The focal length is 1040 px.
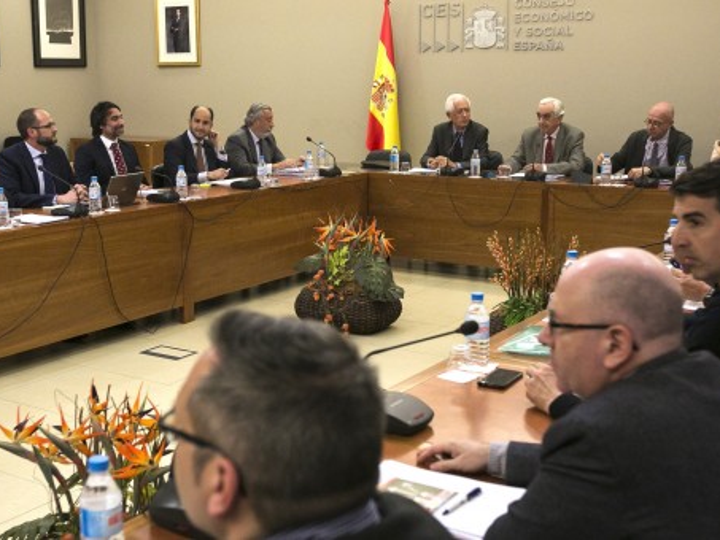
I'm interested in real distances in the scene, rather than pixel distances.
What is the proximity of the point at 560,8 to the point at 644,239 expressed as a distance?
8.60ft

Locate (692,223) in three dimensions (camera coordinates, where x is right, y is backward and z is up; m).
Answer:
(0.77, -2.45, 0.11)

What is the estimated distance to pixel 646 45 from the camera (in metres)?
8.27

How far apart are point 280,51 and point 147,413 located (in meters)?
8.06

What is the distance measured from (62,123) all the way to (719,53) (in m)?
6.46

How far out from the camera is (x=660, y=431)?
60.4 inches

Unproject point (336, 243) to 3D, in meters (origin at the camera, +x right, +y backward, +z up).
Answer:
(-0.13, -5.83, 0.15)

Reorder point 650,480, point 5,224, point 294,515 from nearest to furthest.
point 294,515 < point 650,480 < point 5,224

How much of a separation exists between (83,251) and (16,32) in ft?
18.2

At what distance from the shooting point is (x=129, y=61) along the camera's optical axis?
11.0 m

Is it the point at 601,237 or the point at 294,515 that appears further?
the point at 601,237

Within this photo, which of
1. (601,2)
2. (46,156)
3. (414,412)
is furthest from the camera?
(601,2)

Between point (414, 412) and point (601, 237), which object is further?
point (601, 237)

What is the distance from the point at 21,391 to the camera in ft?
16.1

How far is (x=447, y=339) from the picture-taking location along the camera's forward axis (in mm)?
5980

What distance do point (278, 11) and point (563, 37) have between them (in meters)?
2.85

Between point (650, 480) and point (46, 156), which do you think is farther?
point (46, 156)

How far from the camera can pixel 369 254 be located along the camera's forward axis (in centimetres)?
584

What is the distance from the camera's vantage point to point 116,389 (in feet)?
16.2

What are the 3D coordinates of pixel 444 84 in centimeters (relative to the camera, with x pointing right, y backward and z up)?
(74, -922, 163)

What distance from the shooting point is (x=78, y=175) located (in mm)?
6859

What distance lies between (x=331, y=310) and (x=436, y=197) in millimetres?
1973

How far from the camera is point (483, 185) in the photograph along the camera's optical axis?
24.0ft
